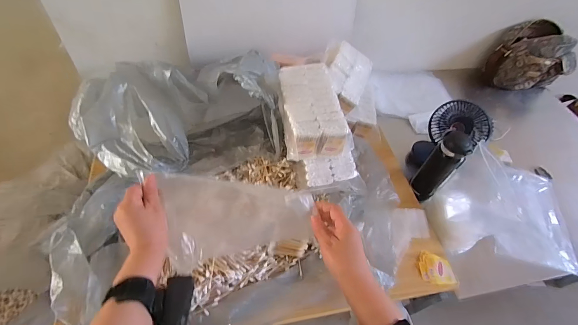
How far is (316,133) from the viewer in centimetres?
58.3

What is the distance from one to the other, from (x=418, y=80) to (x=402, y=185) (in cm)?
55.6

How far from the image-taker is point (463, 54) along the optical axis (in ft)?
4.315

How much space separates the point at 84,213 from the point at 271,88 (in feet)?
1.507

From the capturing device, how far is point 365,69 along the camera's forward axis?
83.1 cm

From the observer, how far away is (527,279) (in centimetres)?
71.6

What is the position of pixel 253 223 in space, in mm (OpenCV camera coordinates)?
(-74, 128, 631)

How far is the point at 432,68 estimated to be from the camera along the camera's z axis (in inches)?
55.47

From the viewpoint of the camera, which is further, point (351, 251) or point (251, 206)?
point (251, 206)

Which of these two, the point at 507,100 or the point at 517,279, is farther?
the point at 507,100

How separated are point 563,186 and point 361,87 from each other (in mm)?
875

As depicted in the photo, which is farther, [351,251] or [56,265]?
[56,265]

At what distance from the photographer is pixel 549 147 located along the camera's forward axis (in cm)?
114.6

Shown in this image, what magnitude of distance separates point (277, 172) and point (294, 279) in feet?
0.745

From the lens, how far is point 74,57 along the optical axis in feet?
2.757

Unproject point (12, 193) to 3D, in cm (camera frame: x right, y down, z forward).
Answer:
(-100.0, 11.1, 109.3)

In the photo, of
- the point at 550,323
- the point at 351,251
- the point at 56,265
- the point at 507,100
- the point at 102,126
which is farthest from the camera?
the point at 507,100

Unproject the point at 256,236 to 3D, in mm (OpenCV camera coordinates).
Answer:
(-68, 155, 633)

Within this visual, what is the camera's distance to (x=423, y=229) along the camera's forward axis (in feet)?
2.342

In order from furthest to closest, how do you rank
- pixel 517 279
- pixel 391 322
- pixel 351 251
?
1. pixel 517 279
2. pixel 351 251
3. pixel 391 322

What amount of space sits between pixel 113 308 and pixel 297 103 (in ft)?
1.487

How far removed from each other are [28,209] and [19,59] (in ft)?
4.501

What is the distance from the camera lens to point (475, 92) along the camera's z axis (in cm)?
130.9
